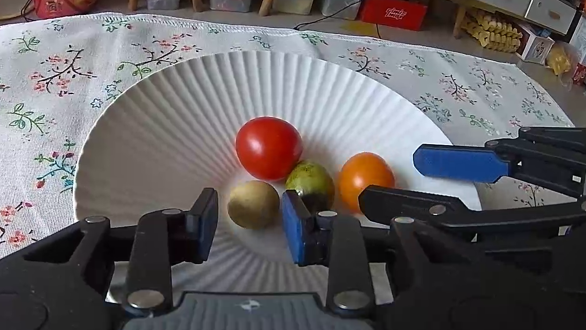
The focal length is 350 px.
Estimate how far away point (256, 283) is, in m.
0.14
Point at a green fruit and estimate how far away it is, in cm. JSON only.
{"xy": [308, 178], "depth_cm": 17.4}
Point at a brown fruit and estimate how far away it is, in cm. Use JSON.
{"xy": [252, 204], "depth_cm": 16.4}
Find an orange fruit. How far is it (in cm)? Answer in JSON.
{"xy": [365, 178], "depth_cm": 16.9}
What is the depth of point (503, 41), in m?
1.30
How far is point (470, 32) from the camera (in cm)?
133.3
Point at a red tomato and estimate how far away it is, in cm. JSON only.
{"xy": [269, 149], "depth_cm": 18.3}
